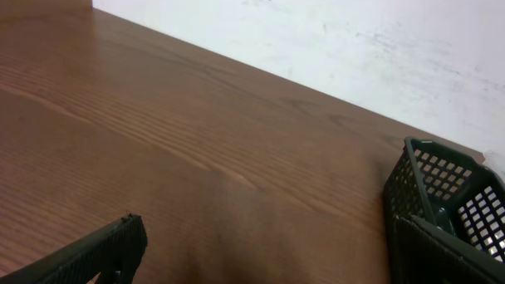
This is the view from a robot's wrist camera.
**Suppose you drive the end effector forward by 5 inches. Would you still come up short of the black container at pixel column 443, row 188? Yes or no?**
yes

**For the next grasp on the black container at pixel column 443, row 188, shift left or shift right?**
right

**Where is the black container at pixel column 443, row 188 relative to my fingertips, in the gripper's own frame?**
right 9.9 inches, then down 6.5 inches, then forward 9.4 inches

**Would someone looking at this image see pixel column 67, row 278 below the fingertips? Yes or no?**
yes

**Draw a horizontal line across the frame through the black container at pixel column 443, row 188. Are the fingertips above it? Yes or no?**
no

